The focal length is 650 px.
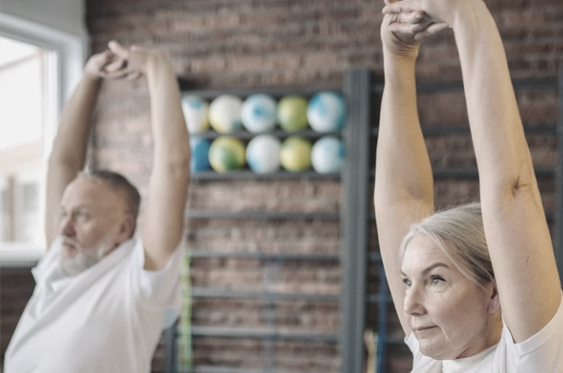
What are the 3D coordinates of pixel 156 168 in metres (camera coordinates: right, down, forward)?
(-0.34, -0.05, 1.77)

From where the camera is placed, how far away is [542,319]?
0.87 meters

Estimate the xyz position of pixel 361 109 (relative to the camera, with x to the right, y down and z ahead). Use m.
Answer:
(0.52, -0.49, 4.17)

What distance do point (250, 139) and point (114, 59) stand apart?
8.41 feet

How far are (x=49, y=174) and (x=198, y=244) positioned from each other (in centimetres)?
254

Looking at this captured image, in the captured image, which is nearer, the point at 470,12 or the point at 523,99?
the point at 470,12

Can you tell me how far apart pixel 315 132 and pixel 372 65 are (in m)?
0.63

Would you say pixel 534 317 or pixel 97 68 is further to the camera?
pixel 97 68

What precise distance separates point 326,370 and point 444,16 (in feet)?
12.4

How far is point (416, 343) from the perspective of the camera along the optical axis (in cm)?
118

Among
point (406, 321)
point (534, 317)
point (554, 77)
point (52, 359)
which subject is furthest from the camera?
point (554, 77)

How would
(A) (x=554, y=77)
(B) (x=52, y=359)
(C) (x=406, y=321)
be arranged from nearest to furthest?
(C) (x=406, y=321) < (B) (x=52, y=359) < (A) (x=554, y=77)

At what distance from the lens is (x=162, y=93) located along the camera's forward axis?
1.79 meters

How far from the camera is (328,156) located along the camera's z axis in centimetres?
415

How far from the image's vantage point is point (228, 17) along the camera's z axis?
184 inches

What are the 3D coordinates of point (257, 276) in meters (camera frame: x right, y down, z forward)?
(-0.17, 0.63, 4.52)

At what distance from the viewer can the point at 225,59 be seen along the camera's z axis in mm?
4676

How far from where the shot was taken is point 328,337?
4309 millimetres

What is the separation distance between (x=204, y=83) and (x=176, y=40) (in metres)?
0.40

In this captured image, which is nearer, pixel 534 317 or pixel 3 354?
pixel 534 317

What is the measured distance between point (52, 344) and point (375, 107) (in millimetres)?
3031

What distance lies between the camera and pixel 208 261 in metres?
4.62

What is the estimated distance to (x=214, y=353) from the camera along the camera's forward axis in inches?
180
